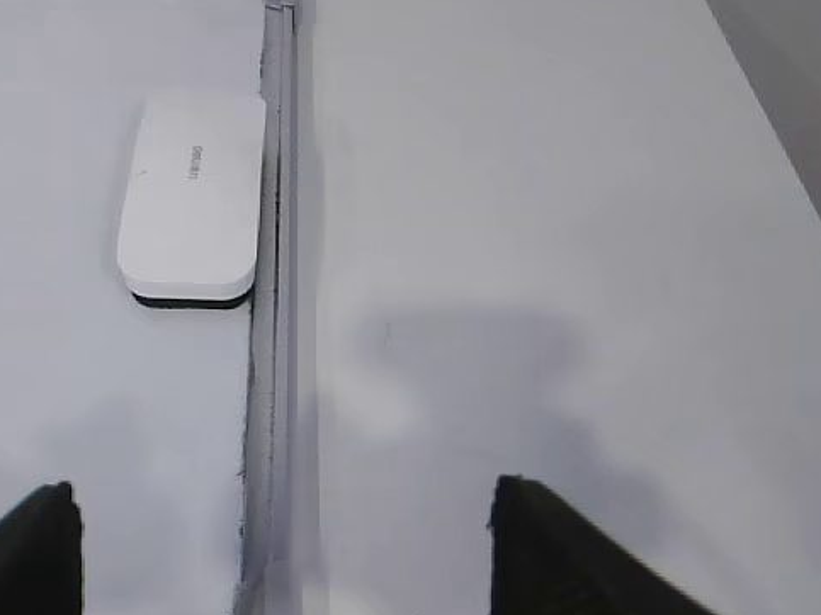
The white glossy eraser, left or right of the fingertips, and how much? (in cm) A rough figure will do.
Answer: From here, 4 cm left.
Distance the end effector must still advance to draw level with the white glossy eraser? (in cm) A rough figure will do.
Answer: About 26 cm along the axis.
